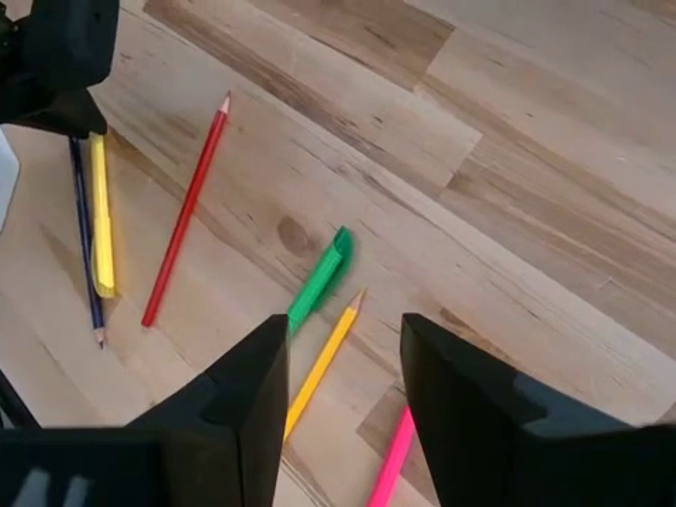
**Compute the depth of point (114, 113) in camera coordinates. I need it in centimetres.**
34.7 centimetres

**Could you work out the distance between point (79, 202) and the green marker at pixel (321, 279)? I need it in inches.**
8.5 inches

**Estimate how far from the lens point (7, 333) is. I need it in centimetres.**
36.6 centimetres

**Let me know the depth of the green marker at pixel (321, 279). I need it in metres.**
0.267 metres

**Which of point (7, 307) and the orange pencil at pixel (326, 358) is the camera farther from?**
point (7, 307)

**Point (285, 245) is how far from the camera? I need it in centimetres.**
28.7 centimetres

